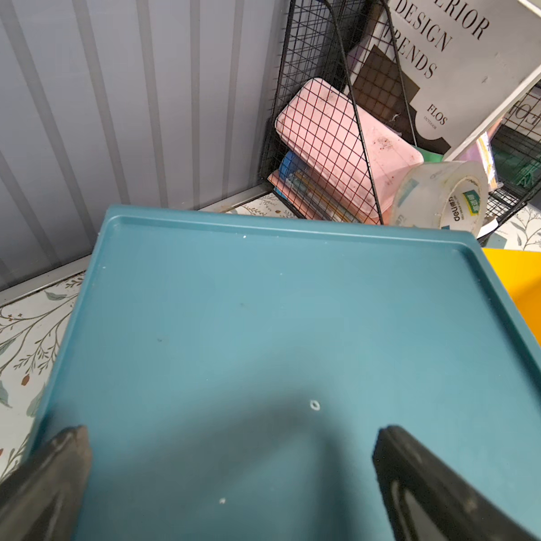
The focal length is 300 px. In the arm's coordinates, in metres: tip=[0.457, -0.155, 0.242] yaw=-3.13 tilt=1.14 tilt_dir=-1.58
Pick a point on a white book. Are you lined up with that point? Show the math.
White book: at (476, 49)
Going straight down, the gripper lands at: (227, 445)
Offset right in the image ≈ 0.241 m
Offset up in the image ≈ 0.315 m
Image right, in the arm's axes = (cos(yaw), sin(yaw)) = (cos(-3.13), sin(-3.13)) = (-1.000, -0.012)
Image up, in the arm's axes = (-sin(yaw), cos(yaw)) = (0.012, -1.000)
Move = offset right · image right + offset up · image up = 0.241 · (-1.000, -0.012) + 0.315 · (0.012, -1.000) = (-0.237, -0.318) m
Goal = tip + move = (0.457, -0.155) + (-0.237, -0.318) = (0.220, -0.473) m
Length of the move = √((-0.237)² + (-0.318)²) = 0.397 m
Lined up (within 0.02 m)? 0.397 ≥ 0.02, so no
